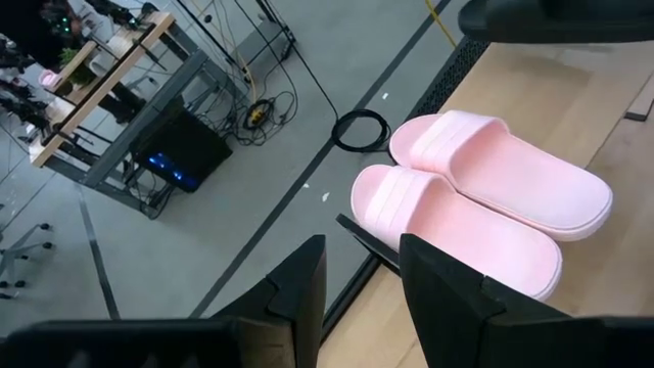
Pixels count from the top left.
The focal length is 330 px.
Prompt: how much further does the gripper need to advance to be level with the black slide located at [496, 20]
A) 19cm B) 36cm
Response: B)

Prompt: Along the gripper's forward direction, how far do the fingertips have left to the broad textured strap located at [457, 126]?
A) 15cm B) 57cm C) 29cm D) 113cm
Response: C)

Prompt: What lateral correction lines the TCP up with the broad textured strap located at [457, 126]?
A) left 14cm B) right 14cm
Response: B)

